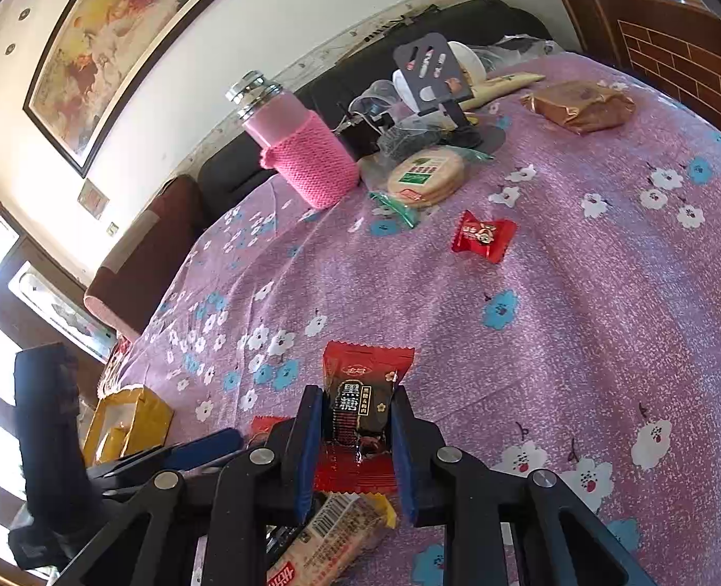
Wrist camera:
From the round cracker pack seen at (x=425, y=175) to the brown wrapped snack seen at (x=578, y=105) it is 16.2 centimeters.
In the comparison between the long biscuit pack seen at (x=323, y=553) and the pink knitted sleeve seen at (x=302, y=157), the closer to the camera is the long biscuit pack.
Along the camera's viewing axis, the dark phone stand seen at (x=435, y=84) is 26.4 centimeters out.
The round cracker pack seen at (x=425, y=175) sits 27.5 centimeters from the camera.
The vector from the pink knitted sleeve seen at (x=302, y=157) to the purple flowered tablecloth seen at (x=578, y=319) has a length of 31.2 centimeters.
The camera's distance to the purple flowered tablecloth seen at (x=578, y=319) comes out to 13.4 centimeters.
